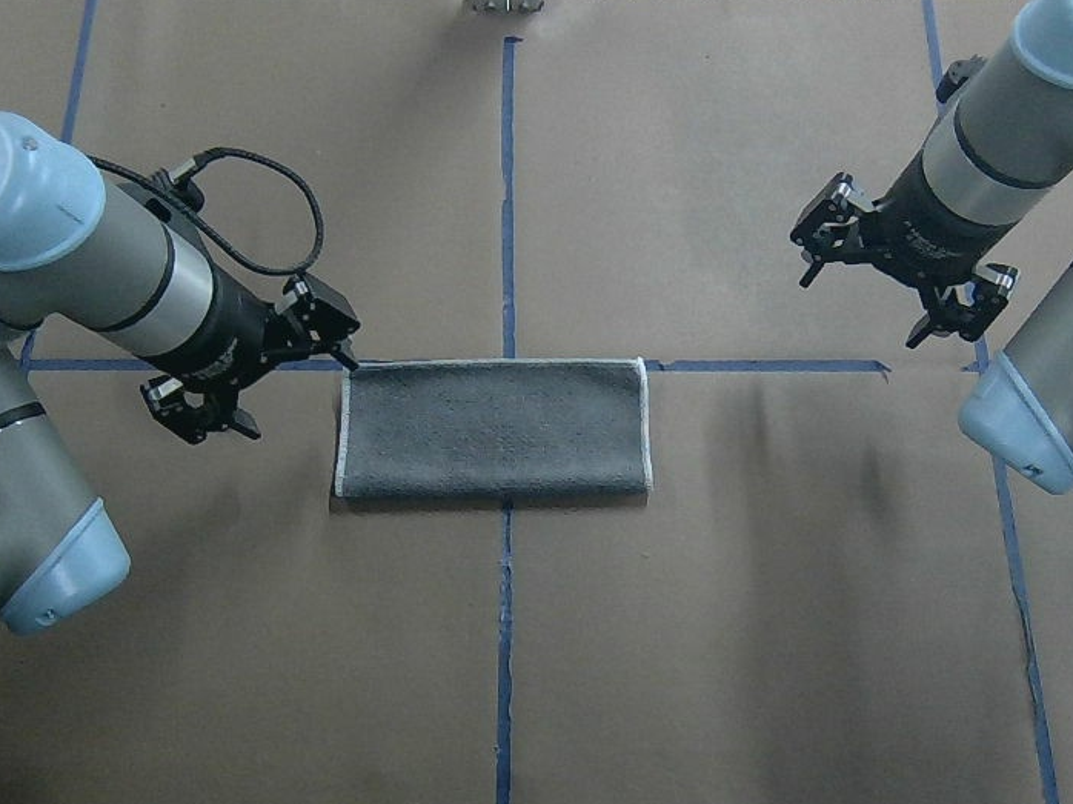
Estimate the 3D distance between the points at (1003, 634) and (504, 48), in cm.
68.5
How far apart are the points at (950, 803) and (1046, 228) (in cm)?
50.9
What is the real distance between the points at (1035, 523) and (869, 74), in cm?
45.3
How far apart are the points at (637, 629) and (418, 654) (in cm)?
16.7
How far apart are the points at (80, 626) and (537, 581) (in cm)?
34.9
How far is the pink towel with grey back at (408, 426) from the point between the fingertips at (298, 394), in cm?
9.5
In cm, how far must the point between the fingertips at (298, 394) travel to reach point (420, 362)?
11.6
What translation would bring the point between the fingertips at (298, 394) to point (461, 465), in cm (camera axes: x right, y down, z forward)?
12.1, 5.3, 3.8
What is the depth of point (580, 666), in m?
0.809
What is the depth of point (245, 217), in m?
0.942
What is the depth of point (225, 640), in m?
0.816
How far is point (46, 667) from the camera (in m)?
0.801
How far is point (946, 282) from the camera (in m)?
0.733
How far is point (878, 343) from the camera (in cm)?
90.4
